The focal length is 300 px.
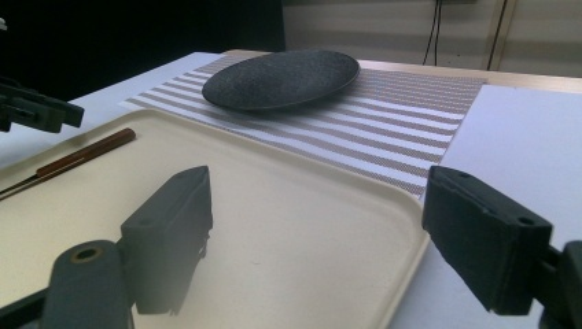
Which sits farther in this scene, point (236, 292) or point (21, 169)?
point (21, 169)

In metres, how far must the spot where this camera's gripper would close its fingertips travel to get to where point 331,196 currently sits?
0.109

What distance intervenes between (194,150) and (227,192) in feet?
0.283

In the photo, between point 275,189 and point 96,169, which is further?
point 96,169

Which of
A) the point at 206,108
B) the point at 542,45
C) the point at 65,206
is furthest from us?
the point at 542,45

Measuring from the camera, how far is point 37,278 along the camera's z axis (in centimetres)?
19.5

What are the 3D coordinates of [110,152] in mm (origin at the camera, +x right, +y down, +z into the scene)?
(-195, -12, 322)

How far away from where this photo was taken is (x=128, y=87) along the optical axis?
51.8 centimetres

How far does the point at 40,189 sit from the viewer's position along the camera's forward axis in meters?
0.283

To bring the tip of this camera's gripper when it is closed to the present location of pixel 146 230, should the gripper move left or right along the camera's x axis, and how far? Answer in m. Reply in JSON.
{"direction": "left", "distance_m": 0.039}

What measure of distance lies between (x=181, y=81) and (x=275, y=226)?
1.268ft

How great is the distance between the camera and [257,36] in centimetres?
126.8

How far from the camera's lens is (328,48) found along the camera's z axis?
1.555m

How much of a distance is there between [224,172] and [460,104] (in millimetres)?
250

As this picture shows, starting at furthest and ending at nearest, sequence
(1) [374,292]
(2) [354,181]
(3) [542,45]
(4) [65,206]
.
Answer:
(3) [542,45], (4) [65,206], (2) [354,181], (1) [374,292]

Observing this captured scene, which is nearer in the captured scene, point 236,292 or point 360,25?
point 236,292

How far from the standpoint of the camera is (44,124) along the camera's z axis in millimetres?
278

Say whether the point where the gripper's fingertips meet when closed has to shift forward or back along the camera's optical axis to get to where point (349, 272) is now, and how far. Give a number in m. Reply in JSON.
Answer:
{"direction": "forward", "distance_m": 0.055}

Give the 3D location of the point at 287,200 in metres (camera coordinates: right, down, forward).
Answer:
(-0.002, 0.027, 0.222)

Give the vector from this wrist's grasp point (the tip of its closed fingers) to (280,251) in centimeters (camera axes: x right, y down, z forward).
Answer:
(-1.5, 4.8, 7.3)

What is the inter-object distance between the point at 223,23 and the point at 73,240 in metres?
1.052

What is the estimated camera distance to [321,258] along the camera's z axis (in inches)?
6.96

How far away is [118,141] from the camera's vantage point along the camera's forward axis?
33.0 cm

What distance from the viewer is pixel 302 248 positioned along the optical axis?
185 millimetres

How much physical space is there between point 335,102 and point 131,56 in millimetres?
741

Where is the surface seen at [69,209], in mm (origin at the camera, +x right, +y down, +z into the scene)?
(-188, 38, 252)

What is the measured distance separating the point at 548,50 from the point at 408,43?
1.693 ft
